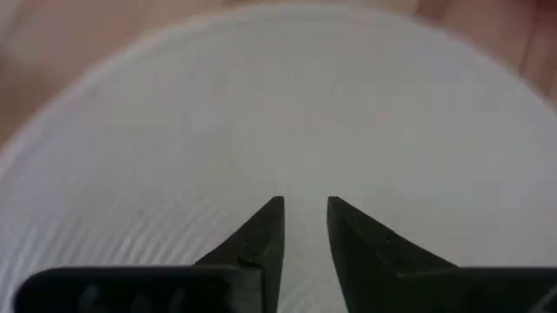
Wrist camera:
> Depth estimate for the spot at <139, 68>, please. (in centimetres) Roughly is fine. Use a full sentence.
The range from the camera to the spot at <139, 68> is 14 centimetres.
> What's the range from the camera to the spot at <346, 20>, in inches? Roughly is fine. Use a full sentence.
The camera is separated from the spot at <346, 20> by 6 inches.
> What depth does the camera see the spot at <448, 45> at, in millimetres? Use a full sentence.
The range from the camera to the spot at <448, 45> is 171 millimetres.
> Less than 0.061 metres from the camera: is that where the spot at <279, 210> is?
nope
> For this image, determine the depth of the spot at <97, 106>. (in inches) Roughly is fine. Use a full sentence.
The range from the camera to the spot at <97, 106> is 5 inches.
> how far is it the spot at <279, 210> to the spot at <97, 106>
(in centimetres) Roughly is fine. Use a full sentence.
Between the spot at <279, 210> and the spot at <97, 106>, the distance is 11 centimetres.
